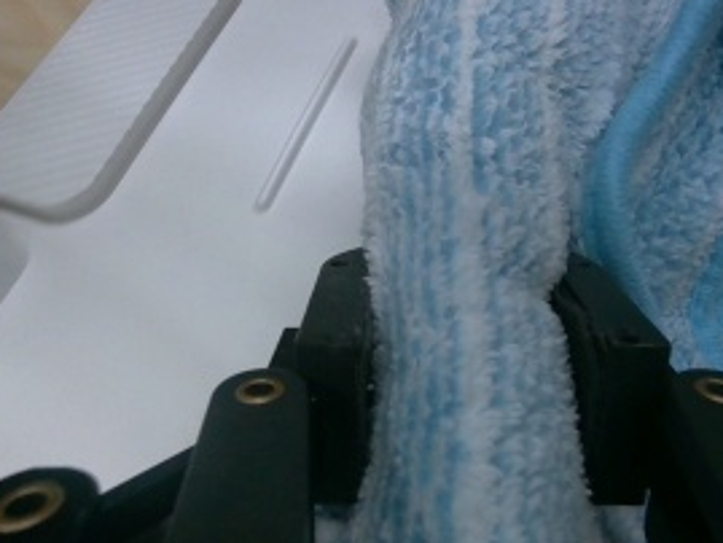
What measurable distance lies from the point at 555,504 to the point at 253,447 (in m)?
0.033

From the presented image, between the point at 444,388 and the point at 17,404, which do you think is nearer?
the point at 444,388

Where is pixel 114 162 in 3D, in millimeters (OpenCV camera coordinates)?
(-61, -27, 149)

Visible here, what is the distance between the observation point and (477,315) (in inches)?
2.84

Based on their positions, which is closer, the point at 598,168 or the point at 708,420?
the point at 708,420

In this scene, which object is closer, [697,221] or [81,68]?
[697,221]

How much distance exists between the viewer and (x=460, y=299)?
0.073 m

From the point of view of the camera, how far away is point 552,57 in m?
0.083

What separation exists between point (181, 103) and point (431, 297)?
0.355ft

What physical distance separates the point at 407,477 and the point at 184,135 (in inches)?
4.39

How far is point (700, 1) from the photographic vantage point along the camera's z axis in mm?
87

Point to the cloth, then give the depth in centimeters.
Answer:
(479, 205), 7.6 centimeters

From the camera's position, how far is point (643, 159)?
9.2 cm

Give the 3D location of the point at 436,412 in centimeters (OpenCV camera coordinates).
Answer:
(0.9, 1.6, 6.8)

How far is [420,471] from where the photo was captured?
0.217 ft

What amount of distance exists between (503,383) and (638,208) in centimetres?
4.6

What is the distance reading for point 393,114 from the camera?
81 millimetres

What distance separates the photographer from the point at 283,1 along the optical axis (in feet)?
0.547
